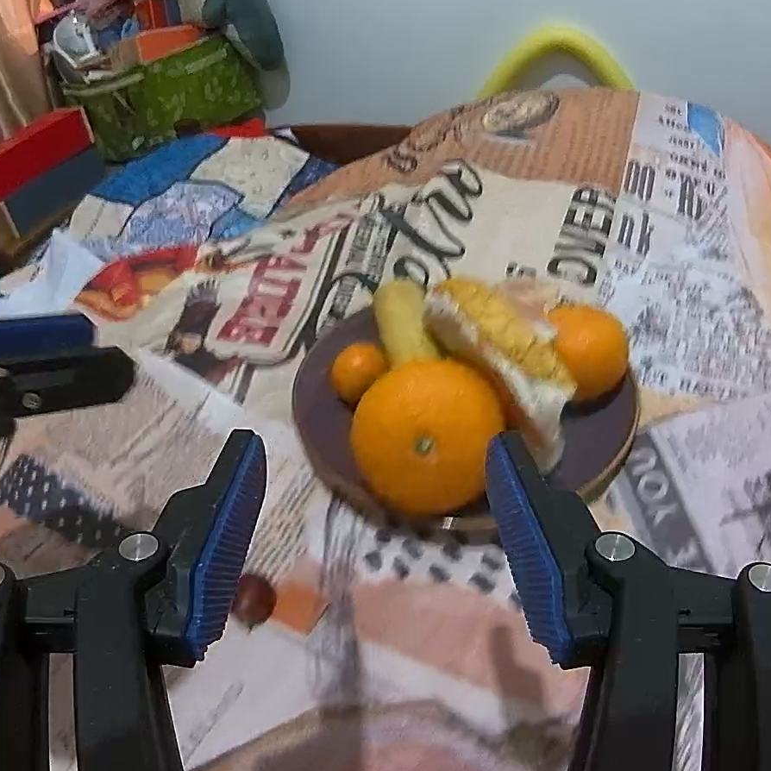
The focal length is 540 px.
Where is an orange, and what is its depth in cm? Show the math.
Location: (428, 419)
Edges: (399, 511), (449, 360)
Size in pixels = sqrt((449 - 399)^2 + (511 - 360)^2) = 159 px
Actual size ≈ 6.6 cm
Distance from the camera = focal length * actual size / size in pixels = 540 * 6.6 / 159 = 22.4 cm
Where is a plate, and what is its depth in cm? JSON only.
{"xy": [600, 430], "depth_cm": 25.3}
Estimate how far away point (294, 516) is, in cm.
25.4
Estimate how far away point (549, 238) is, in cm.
42.0
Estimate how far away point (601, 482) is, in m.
0.239
